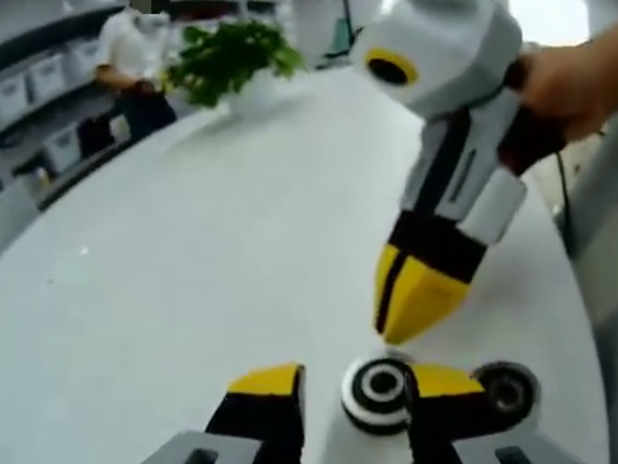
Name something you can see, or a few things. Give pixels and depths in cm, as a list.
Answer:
- potted plant (233, 58): 62.1 cm

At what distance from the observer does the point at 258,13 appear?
10.240 feet

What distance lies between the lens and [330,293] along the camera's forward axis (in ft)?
0.679

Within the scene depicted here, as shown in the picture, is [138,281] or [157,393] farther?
[138,281]

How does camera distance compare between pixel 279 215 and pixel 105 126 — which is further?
pixel 105 126

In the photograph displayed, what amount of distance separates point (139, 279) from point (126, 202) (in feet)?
0.914

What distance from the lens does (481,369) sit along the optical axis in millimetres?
117

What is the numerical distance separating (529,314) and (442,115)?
5.39 inches

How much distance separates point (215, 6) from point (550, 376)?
3599 millimetres

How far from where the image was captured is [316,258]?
0.241m

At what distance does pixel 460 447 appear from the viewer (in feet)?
0.164

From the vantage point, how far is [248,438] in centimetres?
6.5

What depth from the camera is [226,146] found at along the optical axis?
1.946 feet

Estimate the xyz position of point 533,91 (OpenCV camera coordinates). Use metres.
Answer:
(0.101, -0.066, 0.097)

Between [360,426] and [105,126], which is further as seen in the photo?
[105,126]

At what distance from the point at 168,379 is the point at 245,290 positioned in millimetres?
92

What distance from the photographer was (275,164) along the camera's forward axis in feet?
1.423

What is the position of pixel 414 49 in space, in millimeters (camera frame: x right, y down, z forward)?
(43, -80, 107)
